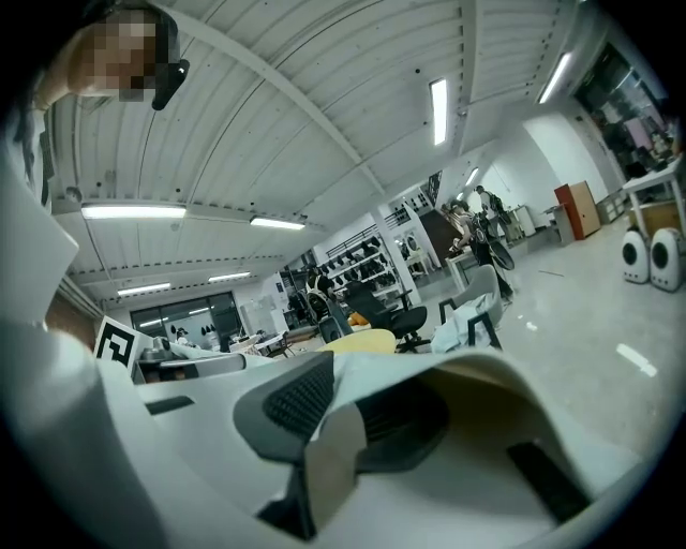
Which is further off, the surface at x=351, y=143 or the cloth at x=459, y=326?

the surface at x=351, y=143

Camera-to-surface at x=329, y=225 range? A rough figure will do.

~4.6m

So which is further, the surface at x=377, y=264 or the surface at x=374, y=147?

the surface at x=377, y=264

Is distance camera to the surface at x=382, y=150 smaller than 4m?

yes

